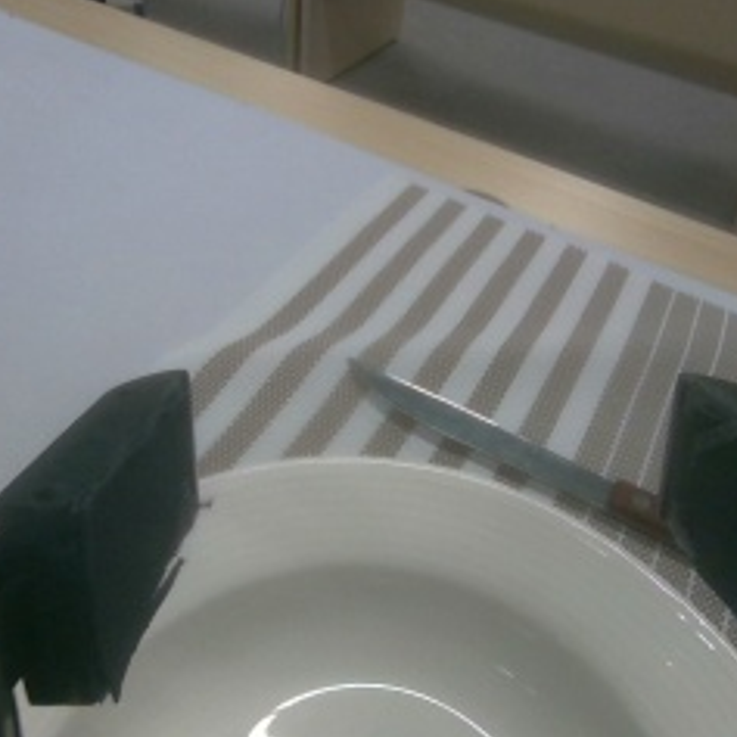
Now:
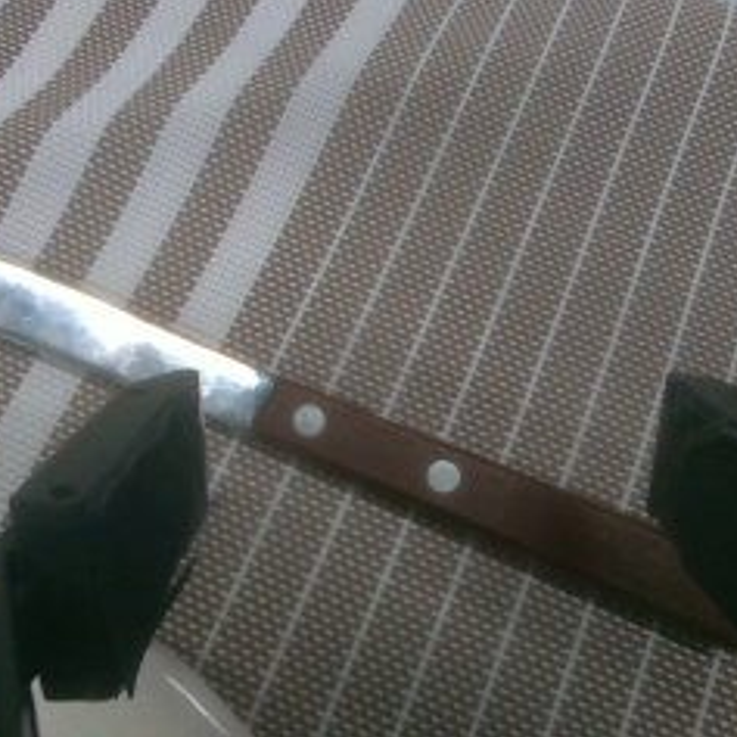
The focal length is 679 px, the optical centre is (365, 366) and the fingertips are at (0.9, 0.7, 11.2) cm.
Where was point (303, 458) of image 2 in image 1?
[636, 524]
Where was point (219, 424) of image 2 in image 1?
[583, 499]
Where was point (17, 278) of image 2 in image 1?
[461, 413]
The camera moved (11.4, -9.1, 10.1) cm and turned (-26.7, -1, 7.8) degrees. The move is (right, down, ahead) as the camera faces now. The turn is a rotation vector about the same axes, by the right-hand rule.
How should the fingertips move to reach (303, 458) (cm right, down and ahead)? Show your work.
Match in image 1: (636, 524)
Lens distortion: small
Without the rotation = (636, 524) rotated by (26.7, 1, -7.8) degrees = (651, 162)
Disparity in x = 651 - 303 = 348 px
Pixels from centre = 651 - 365 = 286 px
Depth = (focal length * move right - pixels from centre * move ahead) / disparity = (679 * 11.4 - 286 * 10.1) / 348 = (7740.6 - 2888.6) / 348 = 4852 / 348 = 13.9 cm
Right of the camera = (x - centre x) * depth / focal length = (303 - 365) * 13.9 / 679 = -1.3 cm
Down from the camera = (y - centre y) * depth / focal length = (458 - 366) * 13.9 / 679 = 1.9 cm
Offset = (right, down, depth) - fingertips = (-1.3, 1.9, 13.9) - (0.9, 0.7, 11.2) = (-2.2, 1.2, 2.7) cm
If I closed now, would that point be between the fingertips? no
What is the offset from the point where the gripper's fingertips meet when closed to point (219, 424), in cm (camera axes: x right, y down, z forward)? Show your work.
Match in image 1: (583, 499)
Lens distortion: small
Without the rotation = (583, 499) rotated by (26.7, 1, -7.8) degrees = (597, 143)
Disparity in x = 597 - 219 = 378 px
Pixels from centre = 597 - 365 = 232 px
Depth = (focal length * move right - pixels from centre * move ahead) / disparity = (679 * 11.4 - 232 * 10.1) / 378 = (7740.6 - 2343.2) / 378 = 5397.4 / 378 = 14.3 cm
Right of the camera = (x - centre x) * depth / focal length = (219 - 365) * 14.3 / 679 = -3.1 cm
Down from the camera = (y - centre y) * depth / focal length = (424 - 366) * 14.3 / 679 = 1.2 cm
Offset = (right, down, depth) - fingertips = (-3.1, 1.2, 14.3) - (0.9, 0.7, 11.2) = (-4.0, 0.5, 3.1) cm
If I closed now, would that point be between the fingertips? no
